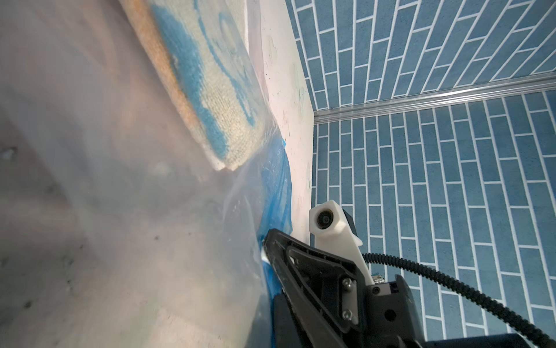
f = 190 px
* **closer: pixel (255, 317) or pixel (295, 51):** Pixel (255, 317).
* **spatial distance pixel (170, 299) to pixel (494, 275):** 72.5 cm.
* **est. distance pixel (295, 51) to pixel (145, 284):** 49.3 cm.
